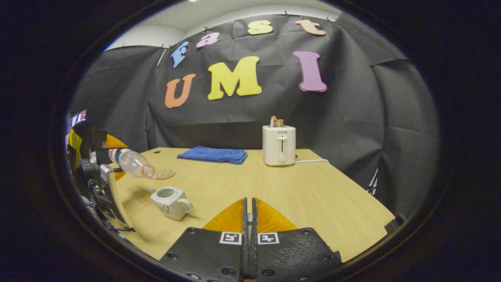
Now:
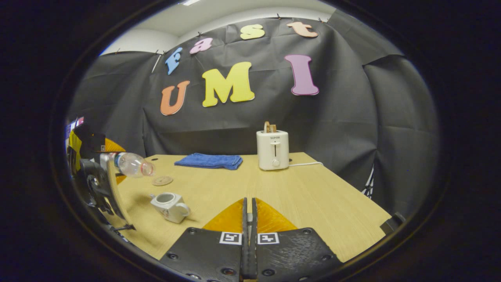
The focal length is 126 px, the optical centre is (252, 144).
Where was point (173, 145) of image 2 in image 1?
[176, 137]
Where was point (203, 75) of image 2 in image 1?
[209, 68]
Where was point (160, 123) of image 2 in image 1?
[164, 116]
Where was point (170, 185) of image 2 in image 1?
[172, 178]
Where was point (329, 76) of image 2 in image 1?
[338, 74]
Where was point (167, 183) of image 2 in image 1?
[169, 176]
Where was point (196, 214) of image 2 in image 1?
[198, 211]
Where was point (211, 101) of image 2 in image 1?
[216, 94]
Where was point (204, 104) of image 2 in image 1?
[209, 97]
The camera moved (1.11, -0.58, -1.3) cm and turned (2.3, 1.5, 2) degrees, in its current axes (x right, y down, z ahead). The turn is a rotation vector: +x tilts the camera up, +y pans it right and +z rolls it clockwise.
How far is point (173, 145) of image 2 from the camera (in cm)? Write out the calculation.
Same point in image 1: (176, 137)
Lens distortion: too large to triangulate
Depth ≈ 84.4 cm
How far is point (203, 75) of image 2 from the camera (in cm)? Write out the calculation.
Same point in image 1: (209, 68)
Lens distortion: too large to triangulate
Depth ≈ 72.8 cm
